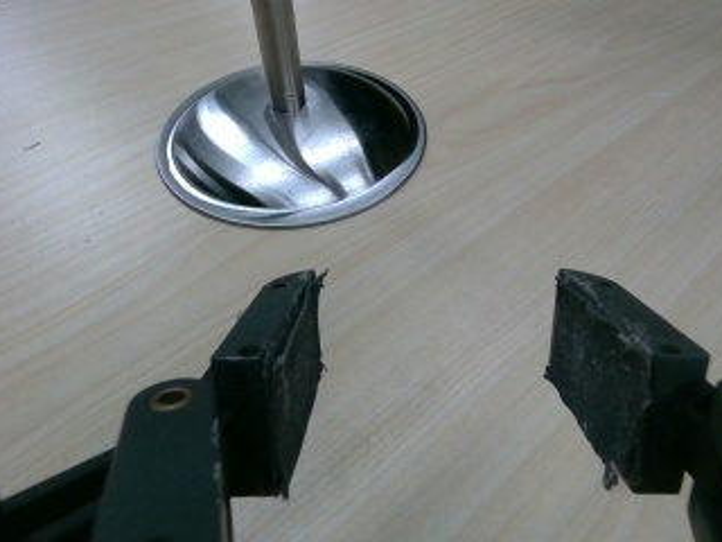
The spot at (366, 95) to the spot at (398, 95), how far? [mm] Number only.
19
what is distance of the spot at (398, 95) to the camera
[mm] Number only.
283
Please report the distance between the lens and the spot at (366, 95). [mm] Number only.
280
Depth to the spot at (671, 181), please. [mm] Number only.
243
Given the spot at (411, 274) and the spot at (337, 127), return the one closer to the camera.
spot at (411, 274)
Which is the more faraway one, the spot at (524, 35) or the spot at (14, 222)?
spot at (524, 35)
